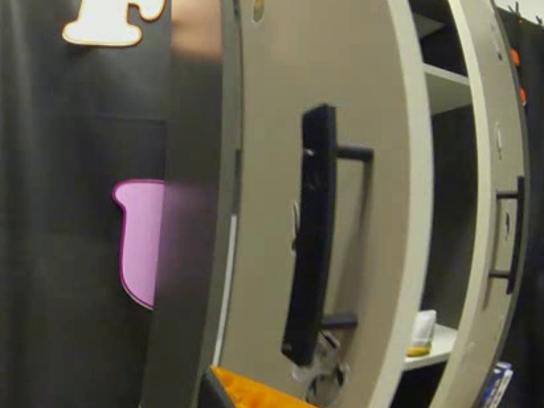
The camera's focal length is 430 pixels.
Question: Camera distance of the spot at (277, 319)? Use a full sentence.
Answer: The camera is separated from the spot at (277, 319) by 30.9 cm.

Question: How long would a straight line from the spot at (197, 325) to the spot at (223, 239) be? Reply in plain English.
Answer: Straight-line distance, the spot at (197, 325) to the spot at (223, 239): 10.8 cm.

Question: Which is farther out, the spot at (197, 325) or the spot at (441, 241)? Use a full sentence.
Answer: Measured from the camera, the farther of the spot at (197, 325) and the spot at (441, 241) is the spot at (441, 241).

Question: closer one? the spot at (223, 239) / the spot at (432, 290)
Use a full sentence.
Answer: From the camera's viewpoint, the closer of the spot at (223, 239) and the spot at (432, 290) is the spot at (223, 239).

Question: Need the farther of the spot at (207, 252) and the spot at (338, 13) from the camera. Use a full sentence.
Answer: Between the spot at (207, 252) and the spot at (338, 13), the one lying at greater depth is the spot at (207, 252).

